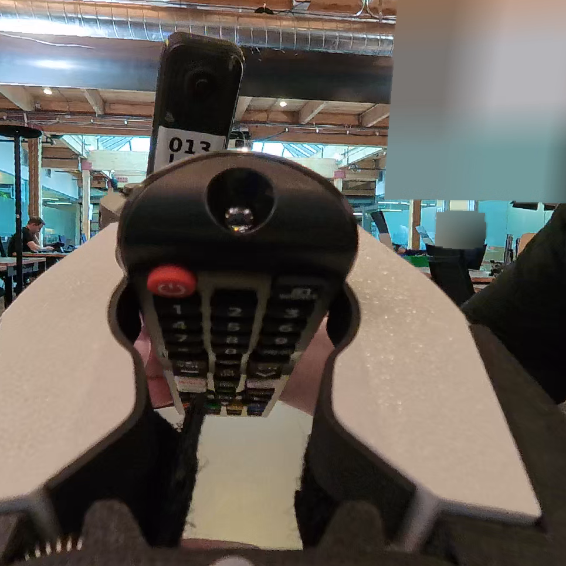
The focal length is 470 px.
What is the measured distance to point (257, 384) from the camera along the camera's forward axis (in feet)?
0.455

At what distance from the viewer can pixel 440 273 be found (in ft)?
9.959

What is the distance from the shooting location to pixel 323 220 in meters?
0.086

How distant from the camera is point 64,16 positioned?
3413 millimetres

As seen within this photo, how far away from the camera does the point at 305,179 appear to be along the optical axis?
3.39 inches

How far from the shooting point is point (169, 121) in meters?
0.253

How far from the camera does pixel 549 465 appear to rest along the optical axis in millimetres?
70

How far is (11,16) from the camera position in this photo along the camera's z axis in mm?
3329
